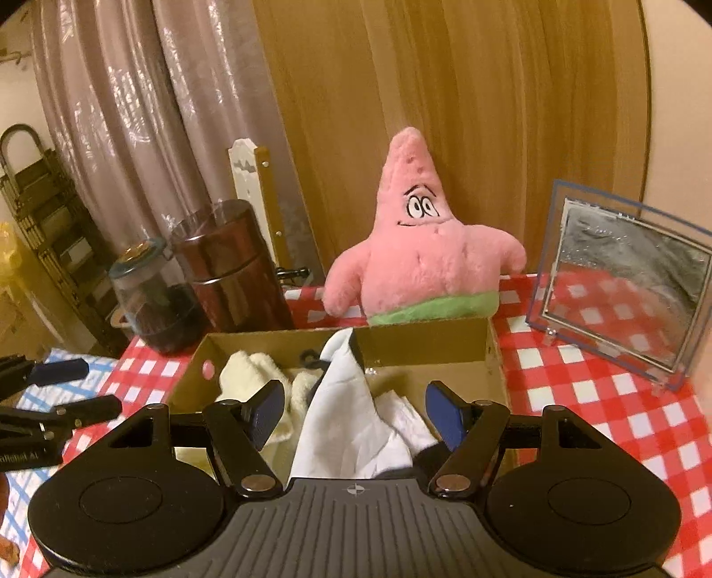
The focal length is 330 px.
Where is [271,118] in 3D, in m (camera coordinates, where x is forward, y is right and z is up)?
(1.119, -0.332, 0.738)

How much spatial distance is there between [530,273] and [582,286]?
14.6 cm

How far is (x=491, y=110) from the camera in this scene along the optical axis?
1.029 feet

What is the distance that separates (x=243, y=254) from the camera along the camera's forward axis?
1.136 feet

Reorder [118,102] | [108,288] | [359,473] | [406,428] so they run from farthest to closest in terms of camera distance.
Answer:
[108,288] → [118,102] → [406,428] → [359,473]

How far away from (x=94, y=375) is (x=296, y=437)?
1043 mm

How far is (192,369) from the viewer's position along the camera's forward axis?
346 mm

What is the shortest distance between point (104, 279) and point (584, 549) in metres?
2.352

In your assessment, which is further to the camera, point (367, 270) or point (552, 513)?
point (367, 270)

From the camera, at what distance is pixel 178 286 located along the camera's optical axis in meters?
0.428

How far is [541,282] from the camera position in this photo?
1.092 ft

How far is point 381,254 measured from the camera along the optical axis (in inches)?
12.99

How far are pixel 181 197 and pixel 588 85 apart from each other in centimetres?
152.6

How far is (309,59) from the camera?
305 mm

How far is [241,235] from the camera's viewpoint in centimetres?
33.8

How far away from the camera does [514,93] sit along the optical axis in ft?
0.961

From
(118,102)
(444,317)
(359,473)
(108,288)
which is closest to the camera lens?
(359,473)

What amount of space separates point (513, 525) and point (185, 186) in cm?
155.2

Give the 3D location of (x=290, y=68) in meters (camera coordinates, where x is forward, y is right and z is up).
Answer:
(0.315, -0.078, 0.285)

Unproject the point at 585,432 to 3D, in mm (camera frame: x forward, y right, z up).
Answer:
(68, 61, -33)

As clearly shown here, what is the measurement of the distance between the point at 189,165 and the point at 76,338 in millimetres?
1200

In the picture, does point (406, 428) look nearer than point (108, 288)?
Yes

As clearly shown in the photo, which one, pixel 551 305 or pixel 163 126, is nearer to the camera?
pixel 551 305
